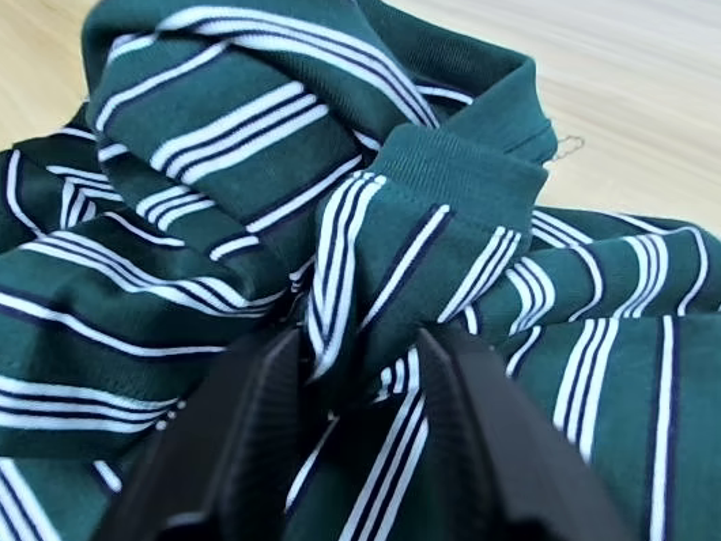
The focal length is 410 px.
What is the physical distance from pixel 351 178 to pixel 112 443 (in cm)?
8.3

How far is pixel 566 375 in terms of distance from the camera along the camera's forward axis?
107 millimetres

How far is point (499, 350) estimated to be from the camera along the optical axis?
0.111m

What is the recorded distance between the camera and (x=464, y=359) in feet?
0.251

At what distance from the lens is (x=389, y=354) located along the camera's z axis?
98 mm

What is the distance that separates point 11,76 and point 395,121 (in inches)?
10.45

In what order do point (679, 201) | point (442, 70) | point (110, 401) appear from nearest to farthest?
point (110, 401) < point (442, 70) < point (679, 201)

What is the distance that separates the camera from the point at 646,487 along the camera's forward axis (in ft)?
0.300

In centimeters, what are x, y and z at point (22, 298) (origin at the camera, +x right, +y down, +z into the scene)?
(-7.0, 0.6, 8.6)

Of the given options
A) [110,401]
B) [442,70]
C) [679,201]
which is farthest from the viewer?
[679,201]

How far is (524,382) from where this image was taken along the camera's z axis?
0.104 meters

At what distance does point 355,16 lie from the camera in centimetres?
10.0

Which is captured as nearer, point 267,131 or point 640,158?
point 267,131

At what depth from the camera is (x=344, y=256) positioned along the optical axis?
0.300 ft

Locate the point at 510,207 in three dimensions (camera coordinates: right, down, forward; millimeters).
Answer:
(38, -16, 104)

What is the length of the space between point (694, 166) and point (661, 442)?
0.154 meters

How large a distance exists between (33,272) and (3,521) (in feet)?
0.175

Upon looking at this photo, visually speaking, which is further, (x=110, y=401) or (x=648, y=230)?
(x=648, y=230)

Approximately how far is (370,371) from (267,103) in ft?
0.222

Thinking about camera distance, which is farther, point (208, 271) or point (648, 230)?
point (648, 230)

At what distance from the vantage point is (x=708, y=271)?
12.2cm

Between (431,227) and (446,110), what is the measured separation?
4.4 centimetres

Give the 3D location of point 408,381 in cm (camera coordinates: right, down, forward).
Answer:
(1.2, 2.8, 10.1)
